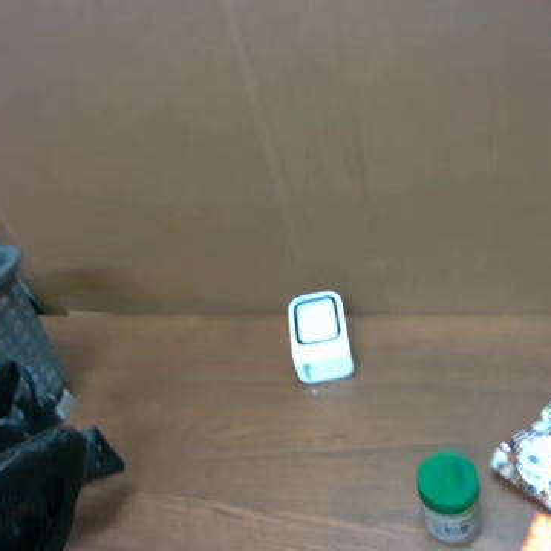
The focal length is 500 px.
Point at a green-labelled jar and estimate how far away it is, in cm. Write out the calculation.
Pixel: (447, 484)
Edges: (420, 497), (478, 497)
Size in the image = 478 − 420 = 58 px
Real size ≈ 6.0 cm
Distance from the camera = focal length × real size ÷ size in the image = 500 × 6.0 ÷ 58 = 51.7 cm
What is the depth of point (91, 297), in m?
1.129
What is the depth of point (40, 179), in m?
0.941
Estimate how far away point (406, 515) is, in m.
0.597
